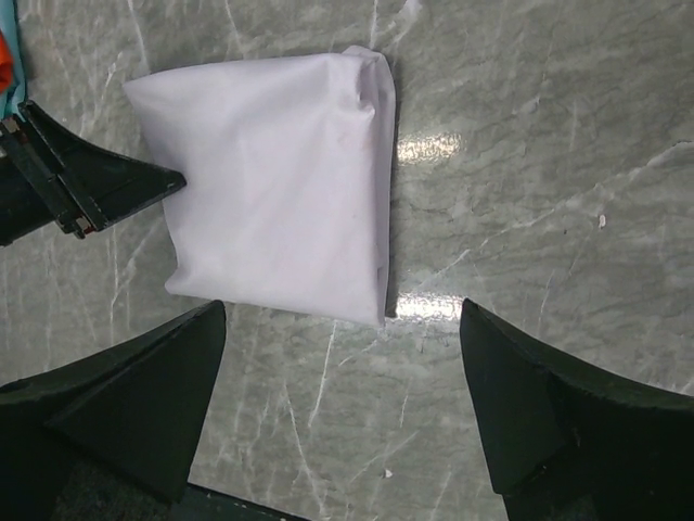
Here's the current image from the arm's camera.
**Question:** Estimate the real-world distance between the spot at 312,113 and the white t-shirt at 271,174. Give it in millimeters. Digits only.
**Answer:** 57

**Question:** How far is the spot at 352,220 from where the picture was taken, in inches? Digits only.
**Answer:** 12.0

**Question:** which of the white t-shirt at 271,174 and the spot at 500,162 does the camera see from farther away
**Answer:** white t-shirt at 271,174

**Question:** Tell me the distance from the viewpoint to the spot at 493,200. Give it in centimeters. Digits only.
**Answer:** 28.4

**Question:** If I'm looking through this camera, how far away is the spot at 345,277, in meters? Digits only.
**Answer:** 0.315

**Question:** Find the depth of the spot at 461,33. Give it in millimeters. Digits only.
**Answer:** 273

